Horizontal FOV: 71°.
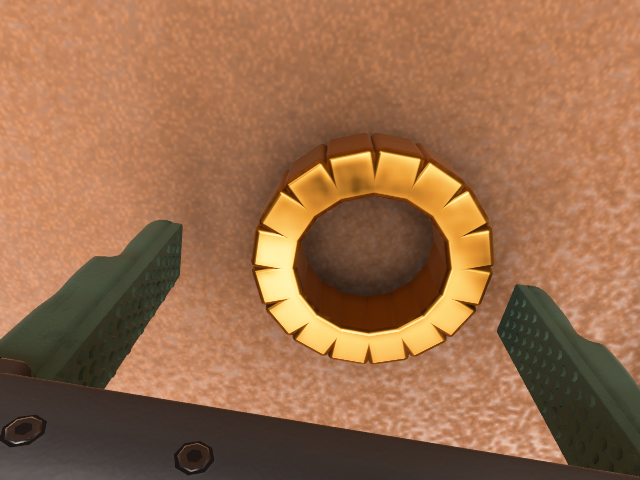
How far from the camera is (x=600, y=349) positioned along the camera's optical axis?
0.120 metres

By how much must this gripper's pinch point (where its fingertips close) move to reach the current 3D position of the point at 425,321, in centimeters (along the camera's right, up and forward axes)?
(2.9, -1.6, 0.8)

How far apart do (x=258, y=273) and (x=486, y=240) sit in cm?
7.7

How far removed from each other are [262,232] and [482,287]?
0.077 metres

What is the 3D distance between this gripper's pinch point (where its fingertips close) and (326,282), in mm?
34

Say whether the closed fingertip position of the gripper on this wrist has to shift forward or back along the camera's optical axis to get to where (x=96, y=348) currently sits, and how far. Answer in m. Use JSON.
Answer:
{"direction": "back", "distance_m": 0.058}

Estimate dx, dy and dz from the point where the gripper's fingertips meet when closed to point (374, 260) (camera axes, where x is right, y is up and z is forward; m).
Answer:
(0.013, 0.005, 0.028)

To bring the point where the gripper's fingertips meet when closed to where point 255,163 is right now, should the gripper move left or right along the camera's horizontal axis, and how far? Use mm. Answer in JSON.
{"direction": "left", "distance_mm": 33}

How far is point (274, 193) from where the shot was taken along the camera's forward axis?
0.147 meters

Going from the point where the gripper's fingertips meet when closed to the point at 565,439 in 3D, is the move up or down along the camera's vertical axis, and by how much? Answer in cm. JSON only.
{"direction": "down", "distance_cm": 3.5}

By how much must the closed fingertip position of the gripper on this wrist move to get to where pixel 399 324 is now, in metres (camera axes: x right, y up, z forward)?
(0.020, -0.017, 0.011)

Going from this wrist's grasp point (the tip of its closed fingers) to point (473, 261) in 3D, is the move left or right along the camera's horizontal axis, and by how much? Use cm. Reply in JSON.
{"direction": "right", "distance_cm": 4.2}

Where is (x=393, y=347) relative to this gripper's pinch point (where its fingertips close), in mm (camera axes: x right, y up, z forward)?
(18, -26, 14)

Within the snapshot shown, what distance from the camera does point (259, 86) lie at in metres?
0.155

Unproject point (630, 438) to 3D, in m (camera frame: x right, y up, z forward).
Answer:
(0.063, -0.040, 0.092)

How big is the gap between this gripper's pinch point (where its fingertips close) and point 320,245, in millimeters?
30

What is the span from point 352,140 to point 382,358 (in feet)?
0.263

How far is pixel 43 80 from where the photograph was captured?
6.17 inches

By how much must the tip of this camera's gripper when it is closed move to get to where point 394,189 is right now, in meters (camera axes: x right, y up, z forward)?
(0.015, 0.029, -0.011)

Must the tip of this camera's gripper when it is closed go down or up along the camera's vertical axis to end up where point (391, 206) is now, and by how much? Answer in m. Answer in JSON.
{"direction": "up", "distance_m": 0.026}
